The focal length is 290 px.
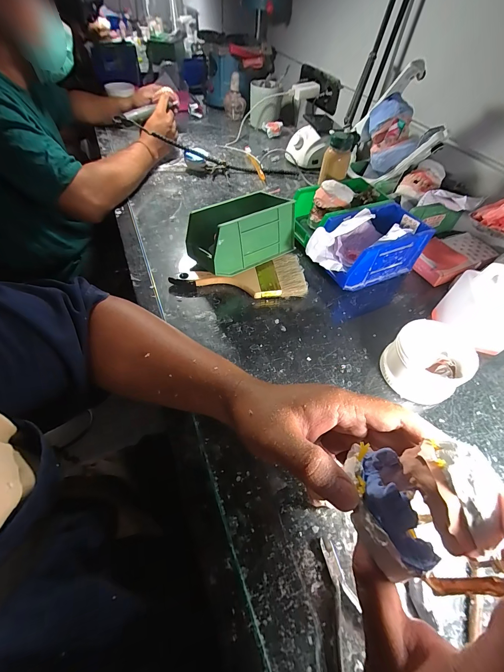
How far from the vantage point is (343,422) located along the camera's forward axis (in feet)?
0.732

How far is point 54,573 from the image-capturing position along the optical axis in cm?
22.0

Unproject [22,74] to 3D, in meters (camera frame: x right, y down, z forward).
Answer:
(-0.471, -0.535, 0.590)

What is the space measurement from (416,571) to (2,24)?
0.910 meters

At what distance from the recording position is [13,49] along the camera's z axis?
0.537m

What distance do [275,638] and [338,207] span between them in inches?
22.06

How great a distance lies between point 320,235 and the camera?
1.517ft

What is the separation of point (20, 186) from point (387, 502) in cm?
73.0

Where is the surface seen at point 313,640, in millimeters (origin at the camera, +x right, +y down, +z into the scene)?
(52, 254, 241)

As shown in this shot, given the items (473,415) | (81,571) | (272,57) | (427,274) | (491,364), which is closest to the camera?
(81,571)

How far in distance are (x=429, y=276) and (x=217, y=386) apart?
0.444m

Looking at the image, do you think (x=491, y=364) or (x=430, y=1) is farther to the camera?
(x=430, y=1)

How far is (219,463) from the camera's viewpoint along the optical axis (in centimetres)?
32.2

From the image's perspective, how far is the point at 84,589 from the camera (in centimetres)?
23.0

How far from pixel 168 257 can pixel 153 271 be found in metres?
0.043

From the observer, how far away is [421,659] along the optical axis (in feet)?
0.485

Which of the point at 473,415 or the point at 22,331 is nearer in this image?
the point at 22,331

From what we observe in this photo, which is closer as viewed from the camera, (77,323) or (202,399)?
(202,399)

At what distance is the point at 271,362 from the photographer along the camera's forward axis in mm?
404

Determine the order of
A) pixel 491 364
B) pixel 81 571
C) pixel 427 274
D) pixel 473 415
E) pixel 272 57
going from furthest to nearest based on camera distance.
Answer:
pixel 272 57 > pixel 427 274 > pixel 491 364 > pixel 473 415 > pixel 81 571

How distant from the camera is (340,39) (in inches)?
38.60

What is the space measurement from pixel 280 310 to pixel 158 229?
311 millimetres

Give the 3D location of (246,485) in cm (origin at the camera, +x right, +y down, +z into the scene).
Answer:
(-0.6, 16.0, 30.8)
